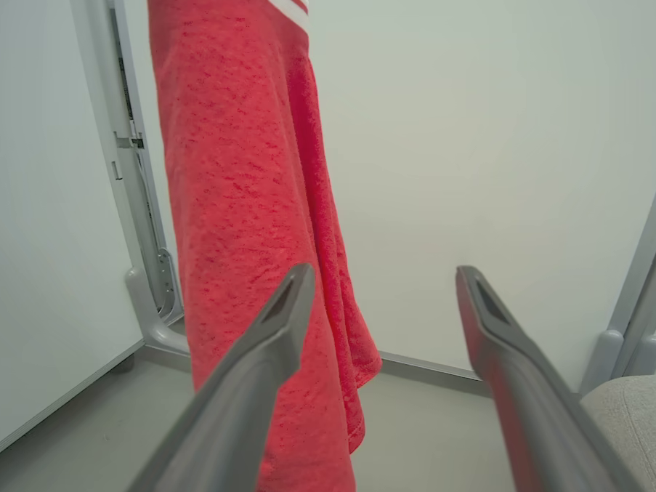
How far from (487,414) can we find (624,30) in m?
0.723

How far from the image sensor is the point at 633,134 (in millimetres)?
482

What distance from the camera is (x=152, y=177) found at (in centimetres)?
88.1

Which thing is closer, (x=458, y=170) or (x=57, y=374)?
(x=458, y=170)

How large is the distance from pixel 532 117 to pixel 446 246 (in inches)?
10.12

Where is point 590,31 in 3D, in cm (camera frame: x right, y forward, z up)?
(36.8, 46.6, 30.4)

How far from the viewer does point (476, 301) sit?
0.086m

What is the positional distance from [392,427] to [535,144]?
601 millimetres

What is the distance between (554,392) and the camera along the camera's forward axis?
59mm

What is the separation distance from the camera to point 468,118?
0.573 meters

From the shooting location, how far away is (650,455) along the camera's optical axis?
0.256m

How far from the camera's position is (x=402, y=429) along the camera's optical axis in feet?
2.282

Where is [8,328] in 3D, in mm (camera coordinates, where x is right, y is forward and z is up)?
(-524, 619, -137)

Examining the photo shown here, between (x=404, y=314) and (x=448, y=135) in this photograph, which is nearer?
(x=448, y=135)

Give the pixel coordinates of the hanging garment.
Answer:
(250, 168)

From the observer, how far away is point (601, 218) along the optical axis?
1.753ft

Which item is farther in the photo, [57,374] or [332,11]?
[57,374]

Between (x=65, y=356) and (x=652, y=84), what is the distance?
3.569ft
